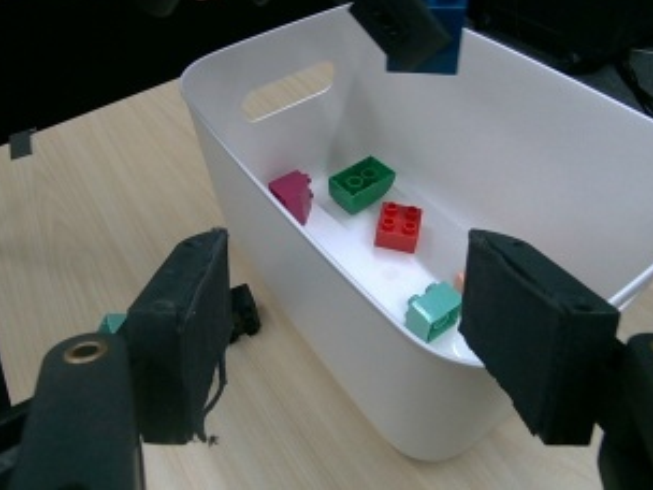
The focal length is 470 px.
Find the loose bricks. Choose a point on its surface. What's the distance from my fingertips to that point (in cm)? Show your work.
Where the fingertips would meet: pixel (343, 258), depth ≈ 11.2 cm
Loose bricks: pixel (394, 226), depth ≈ 35.8 cm
Ahead = object depth − fingertip depth = 35.8 − 11.2 = 24.6 cm
Right of the fingertips ≈ 5.8 cm
Down from the fingertips ≈ -1.0 cm
Straight-line distance = √(ahead² + right² + down²) = √(24.6² + 5.8² + (-1.0)²) = 25.3 cm
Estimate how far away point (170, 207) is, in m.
0.421
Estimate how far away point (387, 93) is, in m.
0.381
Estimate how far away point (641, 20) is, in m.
1.549
